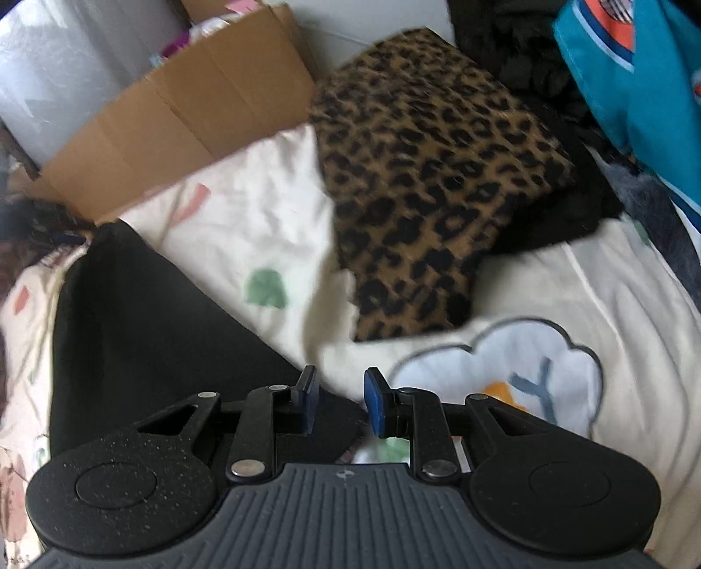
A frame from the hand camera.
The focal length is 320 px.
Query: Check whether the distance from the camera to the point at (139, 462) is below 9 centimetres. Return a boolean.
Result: true
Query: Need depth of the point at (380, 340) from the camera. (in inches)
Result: 8.9 inches
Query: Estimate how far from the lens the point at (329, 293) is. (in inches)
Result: 10.3 inches
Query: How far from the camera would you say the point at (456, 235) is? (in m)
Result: 0.210 metres
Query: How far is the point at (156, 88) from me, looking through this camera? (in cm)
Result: 37.2 centimetres
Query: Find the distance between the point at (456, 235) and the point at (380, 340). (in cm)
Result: 8.9 centimetres
